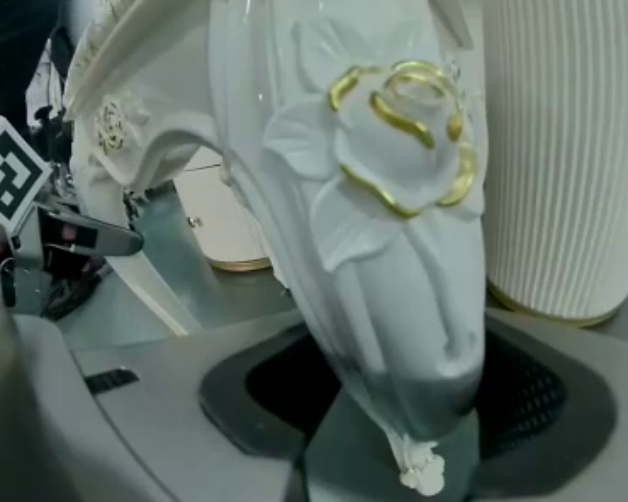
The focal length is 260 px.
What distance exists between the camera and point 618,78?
6.4 cm

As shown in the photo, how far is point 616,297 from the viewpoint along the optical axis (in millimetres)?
159

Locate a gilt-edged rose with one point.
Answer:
(404, 138)

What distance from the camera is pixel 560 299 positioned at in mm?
187

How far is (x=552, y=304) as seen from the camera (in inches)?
7.74

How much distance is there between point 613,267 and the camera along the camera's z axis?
0.141m

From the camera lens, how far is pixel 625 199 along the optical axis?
4.12 inches
